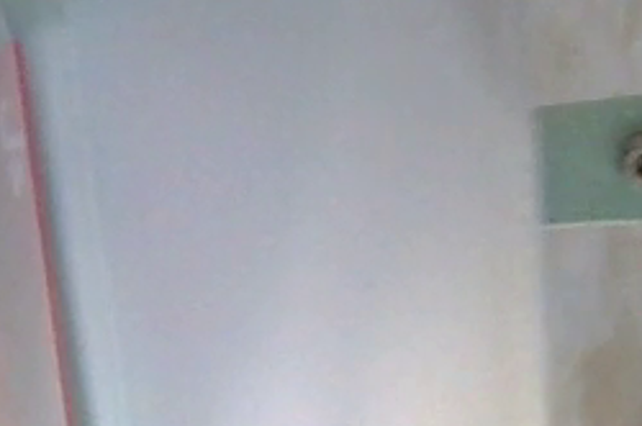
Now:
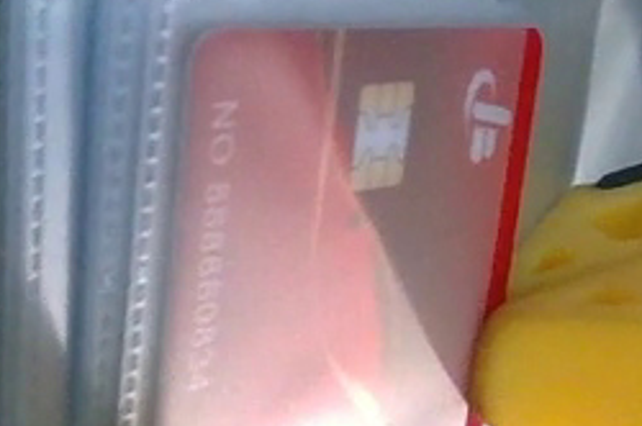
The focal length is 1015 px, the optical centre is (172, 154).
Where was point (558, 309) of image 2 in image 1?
moved
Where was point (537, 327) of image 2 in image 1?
moved
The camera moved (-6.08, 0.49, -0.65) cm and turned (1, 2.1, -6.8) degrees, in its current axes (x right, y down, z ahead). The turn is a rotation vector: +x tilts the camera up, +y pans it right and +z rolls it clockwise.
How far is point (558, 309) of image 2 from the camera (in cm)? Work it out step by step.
In image 1: it moved, so can't triangulate
Estimated depth ≈ 11.9 cm
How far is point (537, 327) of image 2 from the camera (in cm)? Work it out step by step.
In image 1: it moved, so can't triangulate
Estimated depth ≈ 11.9 cm
